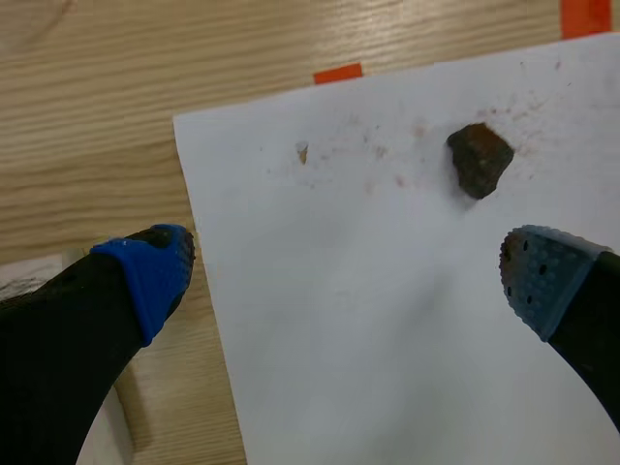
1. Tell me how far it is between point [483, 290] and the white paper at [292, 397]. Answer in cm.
10.0
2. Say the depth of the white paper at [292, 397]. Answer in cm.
17.5
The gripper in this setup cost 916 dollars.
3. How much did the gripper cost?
916 dollars
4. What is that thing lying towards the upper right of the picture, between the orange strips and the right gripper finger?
It looks like a small, dark brown, rough lump, rather like a stone.
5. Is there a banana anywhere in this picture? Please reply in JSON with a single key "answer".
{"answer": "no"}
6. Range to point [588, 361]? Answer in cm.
8.3
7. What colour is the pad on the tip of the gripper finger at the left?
The pad on the left finger is bright blue.
